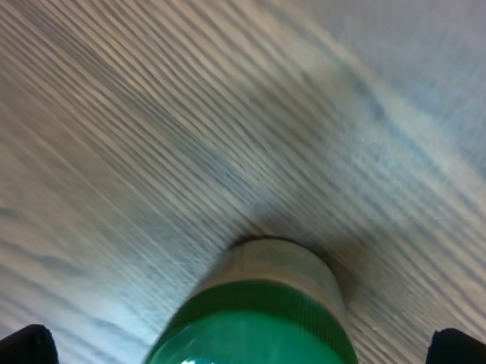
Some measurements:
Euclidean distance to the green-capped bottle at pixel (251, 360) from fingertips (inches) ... 0.3
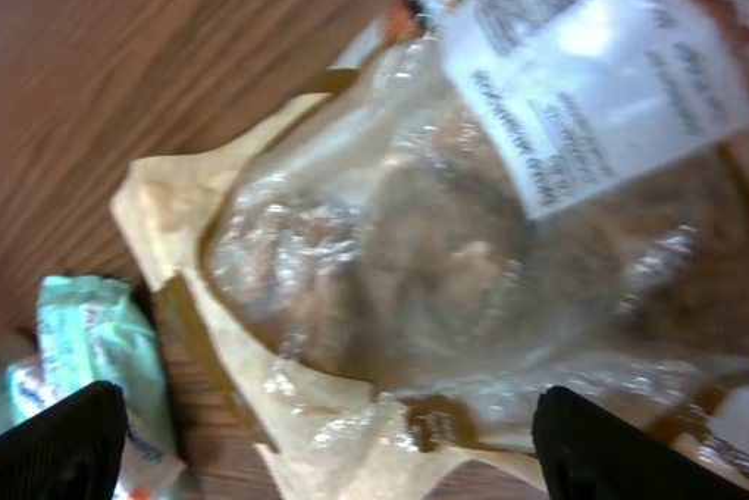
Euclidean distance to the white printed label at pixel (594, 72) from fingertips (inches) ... 3.5
